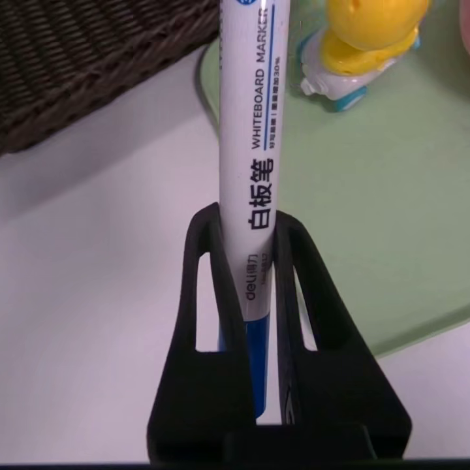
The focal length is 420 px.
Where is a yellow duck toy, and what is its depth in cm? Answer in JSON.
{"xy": [365, 20], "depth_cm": 21.5}
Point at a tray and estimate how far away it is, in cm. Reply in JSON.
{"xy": [459, 185], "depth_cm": 30.2}
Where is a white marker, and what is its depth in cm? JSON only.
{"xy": [252, 18], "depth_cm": 9.2}
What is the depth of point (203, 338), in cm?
33.8
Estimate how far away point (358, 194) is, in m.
0.315
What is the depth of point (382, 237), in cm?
31.2
